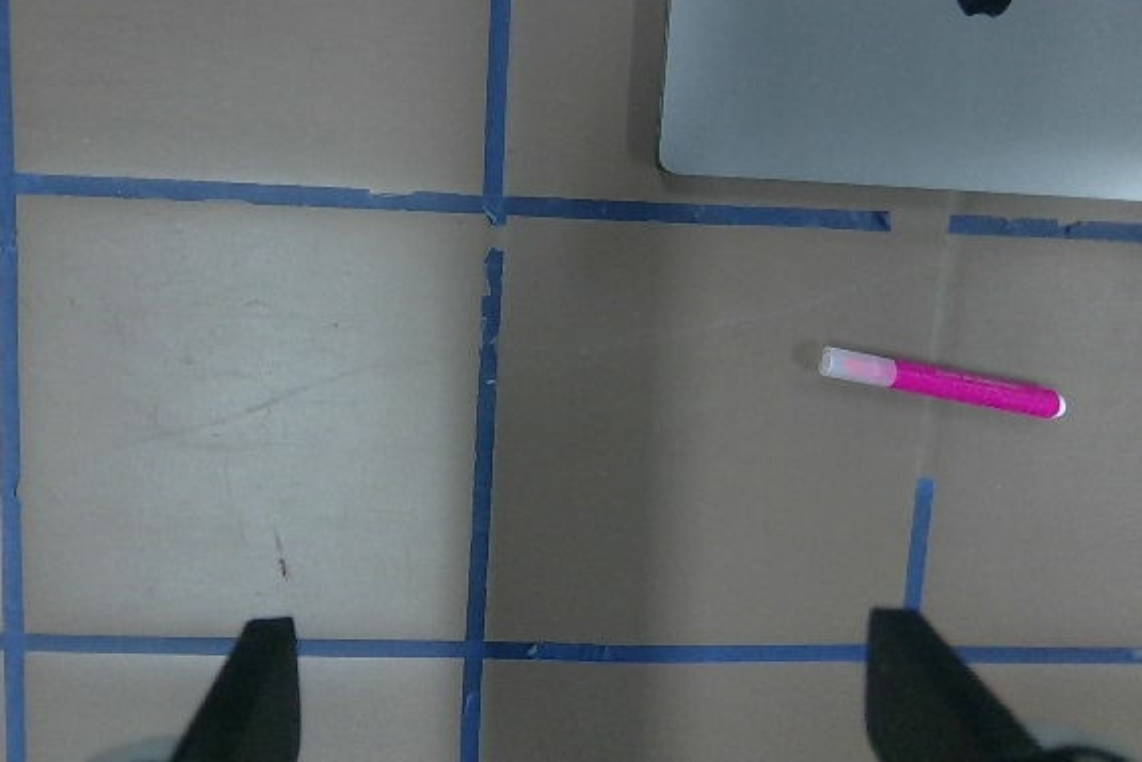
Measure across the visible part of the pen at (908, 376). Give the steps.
True span ≈ 13.5 cm
Endpoints: (821, 359), (1066, 407)
Span in the image = sqrt((1066 - 821)^2 + (407 - 359)^2) = 250 px
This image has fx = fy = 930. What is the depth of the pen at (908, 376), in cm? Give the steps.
Distance from the camera = focal length * true span / span in the image = 930 * 13.5 / 250 = 50.2 cm
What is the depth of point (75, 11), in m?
0.444
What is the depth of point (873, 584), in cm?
51.4
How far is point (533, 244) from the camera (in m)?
0.474
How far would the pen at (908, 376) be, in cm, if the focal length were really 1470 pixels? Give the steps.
Distance from the camera = focal length * true span / span in the image = 1470 * 13.5 / 250 = 79.4 cm
